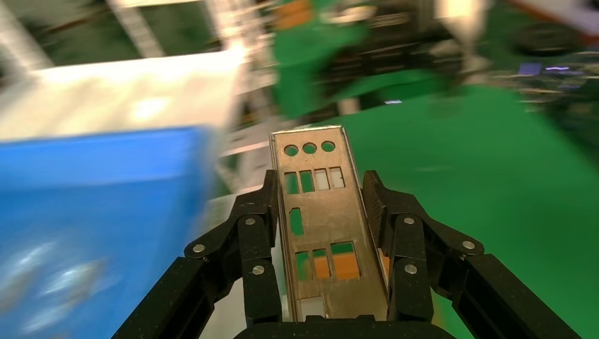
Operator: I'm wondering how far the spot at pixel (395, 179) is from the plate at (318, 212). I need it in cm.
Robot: The Euclidean distance from the plate at (318, 212) to the spot at pixel (395, 179) measures 54 cm.
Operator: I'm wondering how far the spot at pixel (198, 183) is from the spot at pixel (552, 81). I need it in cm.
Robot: The Euclidean distance from the spot at pixel (552, 81) to the spot at pixel (198, 183) measures 246 cm.
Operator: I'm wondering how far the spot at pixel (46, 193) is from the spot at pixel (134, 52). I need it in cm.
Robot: The Euclidean distance from the spot at pixel (134, 52) to the spot at pixel (46, 193) measures 392 cm.
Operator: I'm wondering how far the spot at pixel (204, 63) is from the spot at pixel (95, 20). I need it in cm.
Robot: The Euclidean distance from the spot at pixel (95, 20) to the spot at pixel (204, 63) measures 582 cm.
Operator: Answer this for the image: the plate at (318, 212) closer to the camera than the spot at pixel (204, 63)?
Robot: yes
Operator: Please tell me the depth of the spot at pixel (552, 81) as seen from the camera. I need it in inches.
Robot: The camera is separated from the spot at pixel (552, 81) by 77 in.
